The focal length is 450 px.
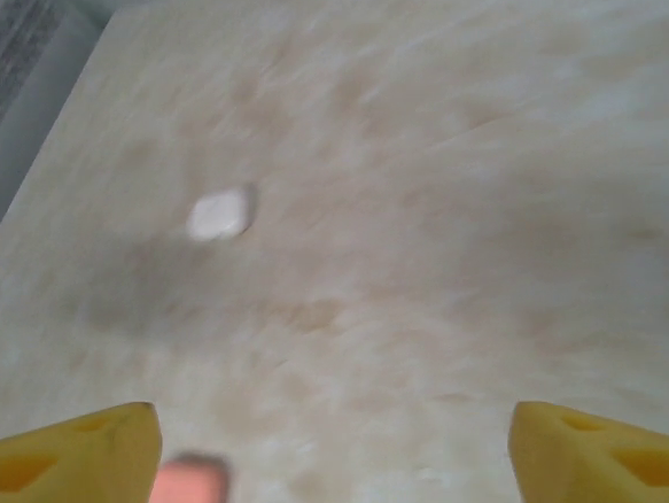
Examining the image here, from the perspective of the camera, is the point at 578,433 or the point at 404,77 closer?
the point at 578,433

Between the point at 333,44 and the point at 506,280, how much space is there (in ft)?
0.991

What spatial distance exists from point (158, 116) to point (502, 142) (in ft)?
1.316

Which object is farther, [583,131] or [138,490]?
[583,131]

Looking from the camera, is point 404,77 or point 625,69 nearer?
point 625,69

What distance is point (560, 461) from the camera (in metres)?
0.074

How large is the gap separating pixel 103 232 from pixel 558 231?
44.5cm

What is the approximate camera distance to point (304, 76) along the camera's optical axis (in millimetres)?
453

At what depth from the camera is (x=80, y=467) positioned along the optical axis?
0.218 ft

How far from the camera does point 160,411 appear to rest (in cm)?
36.2

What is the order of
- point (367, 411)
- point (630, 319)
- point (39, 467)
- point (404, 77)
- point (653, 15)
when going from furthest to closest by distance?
point (404, 77) → point (653, 15) → point (367, 411) → point (630, 319) → point (39, 467)

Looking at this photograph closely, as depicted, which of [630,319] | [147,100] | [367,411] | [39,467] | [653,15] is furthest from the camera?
[147,100]

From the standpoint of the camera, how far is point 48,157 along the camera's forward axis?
24.22 inches

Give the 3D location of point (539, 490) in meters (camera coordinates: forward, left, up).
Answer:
(0.082, -0.038, -0.044)

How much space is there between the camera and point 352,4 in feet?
1.529

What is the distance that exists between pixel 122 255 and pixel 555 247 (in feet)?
1.310

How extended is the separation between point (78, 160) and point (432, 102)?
459 millimetres

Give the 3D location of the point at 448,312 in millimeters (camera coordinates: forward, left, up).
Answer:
(296, -74, -40)

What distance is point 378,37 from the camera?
0.430 meters

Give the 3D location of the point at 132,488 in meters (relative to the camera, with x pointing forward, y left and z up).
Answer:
(0.083, 0.038, -0.044)

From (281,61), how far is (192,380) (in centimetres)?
33.2

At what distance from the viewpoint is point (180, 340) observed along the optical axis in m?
0.383

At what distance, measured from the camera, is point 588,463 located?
0.218 feet
